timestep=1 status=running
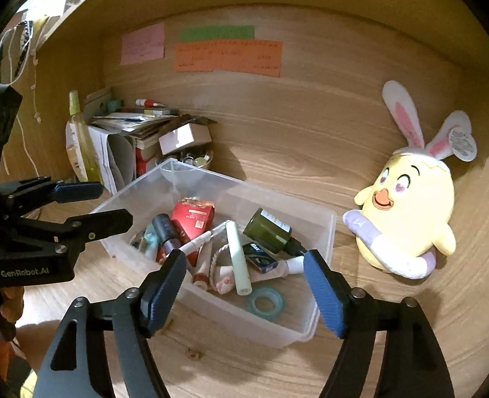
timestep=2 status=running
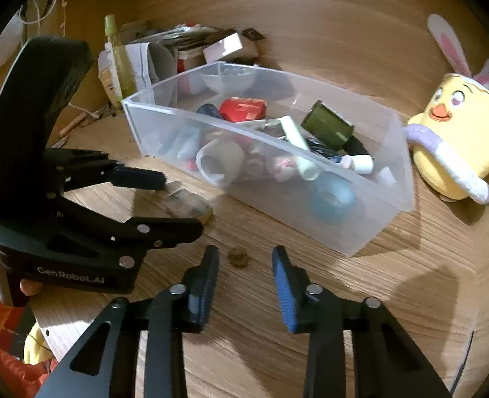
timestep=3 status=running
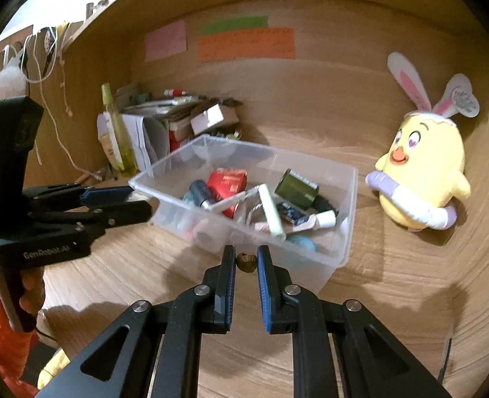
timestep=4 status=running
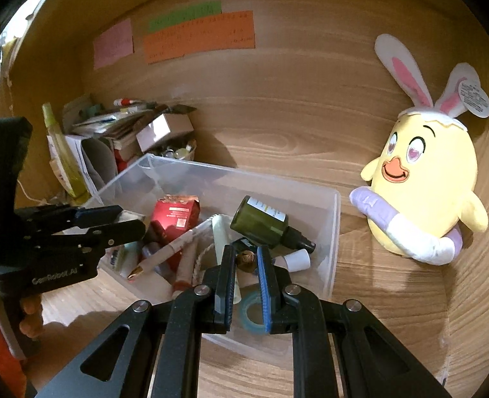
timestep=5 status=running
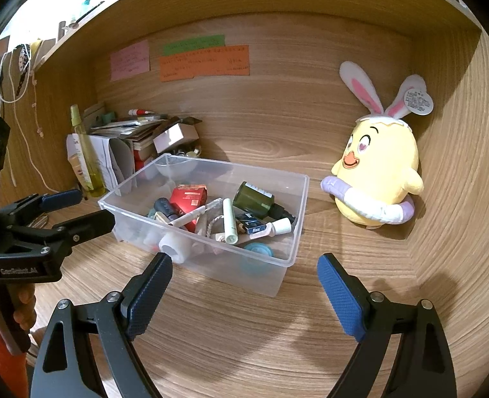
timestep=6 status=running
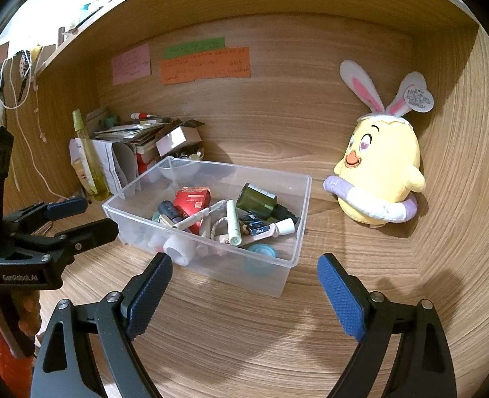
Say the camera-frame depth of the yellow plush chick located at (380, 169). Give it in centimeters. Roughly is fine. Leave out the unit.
21
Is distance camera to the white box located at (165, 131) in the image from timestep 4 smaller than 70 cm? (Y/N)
Y.
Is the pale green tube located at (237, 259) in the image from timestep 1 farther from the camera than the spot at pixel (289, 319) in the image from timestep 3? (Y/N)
Y.
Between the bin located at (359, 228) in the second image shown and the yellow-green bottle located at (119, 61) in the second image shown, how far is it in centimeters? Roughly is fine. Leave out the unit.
43
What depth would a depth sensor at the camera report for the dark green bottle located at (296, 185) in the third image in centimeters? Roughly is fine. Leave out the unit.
26
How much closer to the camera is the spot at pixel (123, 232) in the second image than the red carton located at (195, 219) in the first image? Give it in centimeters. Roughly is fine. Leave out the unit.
18
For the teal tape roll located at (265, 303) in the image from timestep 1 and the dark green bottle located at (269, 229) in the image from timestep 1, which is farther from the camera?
dark green bottle
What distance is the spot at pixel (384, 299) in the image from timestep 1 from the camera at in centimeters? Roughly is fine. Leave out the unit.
20
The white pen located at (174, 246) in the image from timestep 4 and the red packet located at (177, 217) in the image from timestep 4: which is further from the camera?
red packet
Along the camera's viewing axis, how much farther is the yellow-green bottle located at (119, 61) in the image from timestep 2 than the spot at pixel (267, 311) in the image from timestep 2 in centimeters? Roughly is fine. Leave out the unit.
13
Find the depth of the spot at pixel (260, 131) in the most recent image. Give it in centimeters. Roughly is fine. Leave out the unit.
39
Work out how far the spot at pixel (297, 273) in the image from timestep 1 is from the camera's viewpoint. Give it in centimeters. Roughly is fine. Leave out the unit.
23
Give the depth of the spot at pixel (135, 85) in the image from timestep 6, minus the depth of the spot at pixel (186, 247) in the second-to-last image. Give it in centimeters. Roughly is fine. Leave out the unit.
19
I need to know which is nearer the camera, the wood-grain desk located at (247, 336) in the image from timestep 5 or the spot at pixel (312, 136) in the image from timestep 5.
wood-grain desk located at (247, 336) in the image from timestep 5
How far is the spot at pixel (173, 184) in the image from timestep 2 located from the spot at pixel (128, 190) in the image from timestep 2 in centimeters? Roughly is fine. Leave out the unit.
5
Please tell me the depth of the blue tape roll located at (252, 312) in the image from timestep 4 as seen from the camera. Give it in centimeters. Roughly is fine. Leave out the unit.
15
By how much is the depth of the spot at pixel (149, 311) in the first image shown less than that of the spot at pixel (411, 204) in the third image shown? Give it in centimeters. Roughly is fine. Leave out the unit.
11
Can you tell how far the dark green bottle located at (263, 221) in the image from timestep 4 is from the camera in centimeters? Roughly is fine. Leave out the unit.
20
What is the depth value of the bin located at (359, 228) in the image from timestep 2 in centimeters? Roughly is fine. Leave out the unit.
11
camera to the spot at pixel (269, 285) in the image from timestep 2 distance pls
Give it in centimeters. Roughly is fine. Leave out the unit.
13
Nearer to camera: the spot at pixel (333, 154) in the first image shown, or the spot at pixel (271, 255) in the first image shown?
spot at pixel (271, 255) in the first image shown
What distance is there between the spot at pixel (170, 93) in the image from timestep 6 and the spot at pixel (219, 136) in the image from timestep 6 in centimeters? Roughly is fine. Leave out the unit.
16
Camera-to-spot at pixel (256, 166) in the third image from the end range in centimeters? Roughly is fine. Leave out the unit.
34
